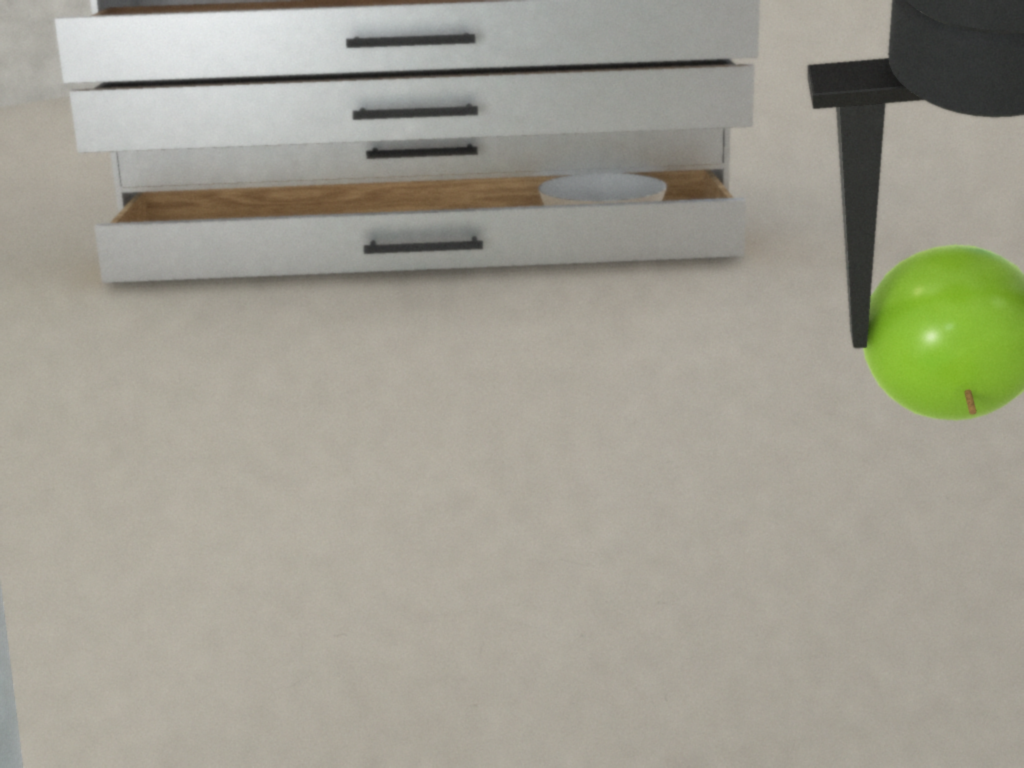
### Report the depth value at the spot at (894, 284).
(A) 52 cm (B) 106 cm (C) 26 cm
A

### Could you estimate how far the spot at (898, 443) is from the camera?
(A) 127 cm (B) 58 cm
A

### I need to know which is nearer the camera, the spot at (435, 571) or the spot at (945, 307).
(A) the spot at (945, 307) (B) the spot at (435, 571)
A

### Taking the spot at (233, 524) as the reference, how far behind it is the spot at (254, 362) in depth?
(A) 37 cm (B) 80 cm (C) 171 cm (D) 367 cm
A

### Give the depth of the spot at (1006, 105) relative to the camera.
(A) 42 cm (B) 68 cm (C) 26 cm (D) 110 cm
A

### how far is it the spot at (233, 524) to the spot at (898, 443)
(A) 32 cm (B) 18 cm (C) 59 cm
C

